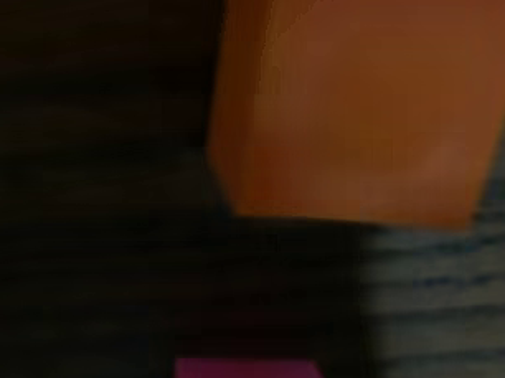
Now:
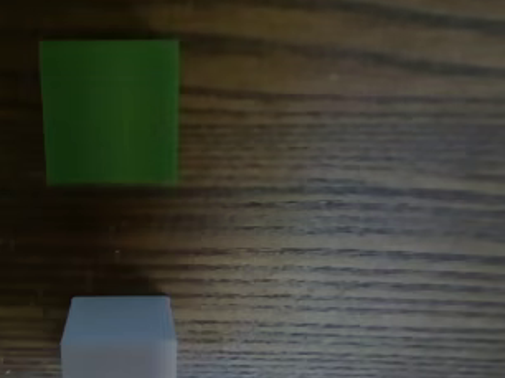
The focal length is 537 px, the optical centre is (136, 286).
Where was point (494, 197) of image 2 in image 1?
out of view
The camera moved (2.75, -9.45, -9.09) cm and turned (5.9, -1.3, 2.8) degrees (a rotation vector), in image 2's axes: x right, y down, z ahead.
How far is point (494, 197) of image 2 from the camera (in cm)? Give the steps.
Same point in image 1: out of view, so can't triangulate
Estimated depth ≈ 13.6 cm
